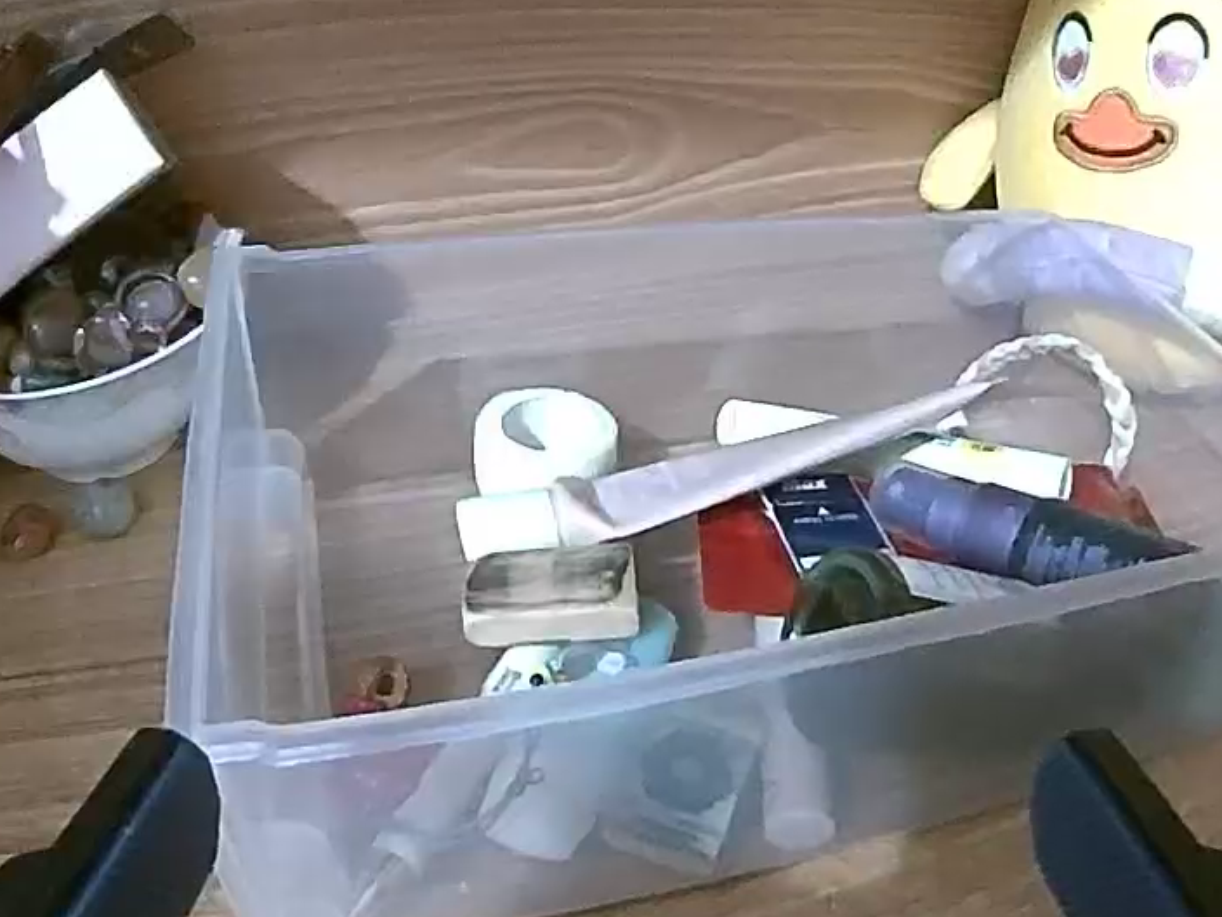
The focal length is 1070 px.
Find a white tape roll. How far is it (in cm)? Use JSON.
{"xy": [544, 433], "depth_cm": 30.0}
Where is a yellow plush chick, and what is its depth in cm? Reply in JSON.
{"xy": [1191, 65], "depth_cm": 29.9}
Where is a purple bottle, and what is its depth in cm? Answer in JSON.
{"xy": [988, 527], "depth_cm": 24.0}
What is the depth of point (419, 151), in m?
0.362
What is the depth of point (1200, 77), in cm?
29.8
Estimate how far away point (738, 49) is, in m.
0.382
